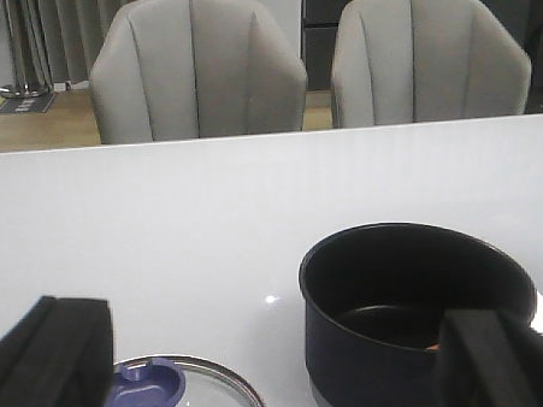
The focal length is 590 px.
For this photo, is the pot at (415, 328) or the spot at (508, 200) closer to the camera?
The pot at (415, 328)
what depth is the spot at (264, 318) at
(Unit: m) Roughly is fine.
Approx. 0.53 m
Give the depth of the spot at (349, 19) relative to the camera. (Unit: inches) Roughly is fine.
Approx. 54 in
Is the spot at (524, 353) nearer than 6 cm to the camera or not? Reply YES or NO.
NO
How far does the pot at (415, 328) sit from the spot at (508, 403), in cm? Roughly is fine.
Approx. 45 cm
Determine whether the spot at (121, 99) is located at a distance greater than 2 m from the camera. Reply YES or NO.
NO
